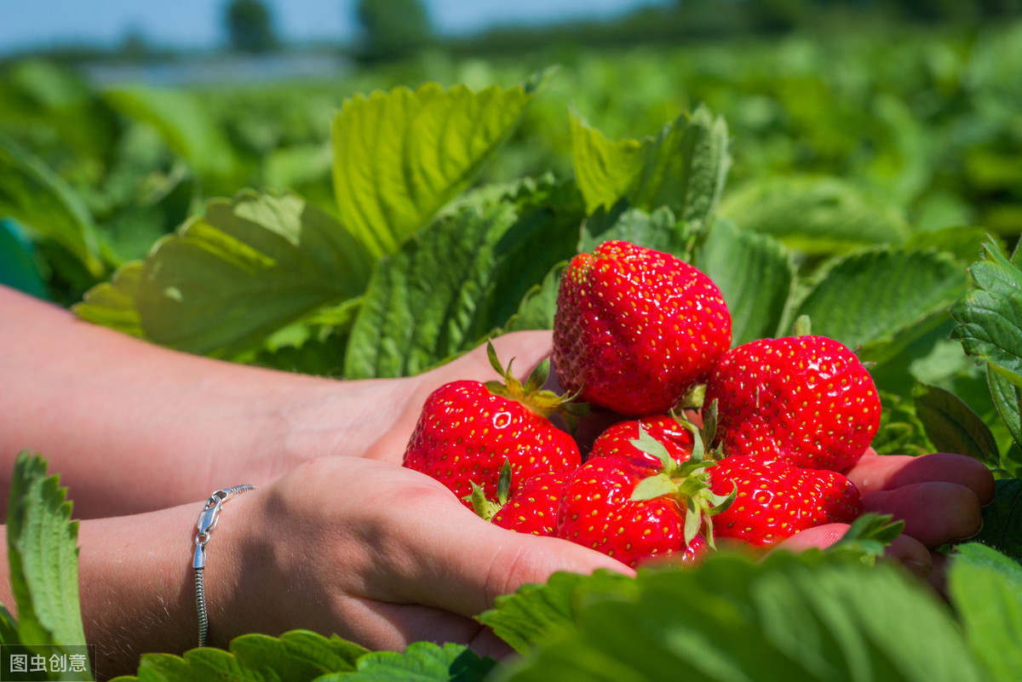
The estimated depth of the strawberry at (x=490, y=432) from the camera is 32.2 centimeters.
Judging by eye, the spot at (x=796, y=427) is 31.4 centimeters from the camera.
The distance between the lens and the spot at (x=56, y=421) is 42.2 centimeters.
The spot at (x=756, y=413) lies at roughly 31.6 centimeters from the camera.
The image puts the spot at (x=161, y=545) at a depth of 32.6 centimeters.
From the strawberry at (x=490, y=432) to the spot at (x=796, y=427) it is 7.5 centimeters.
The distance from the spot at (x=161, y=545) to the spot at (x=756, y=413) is 15.2 centimeters.
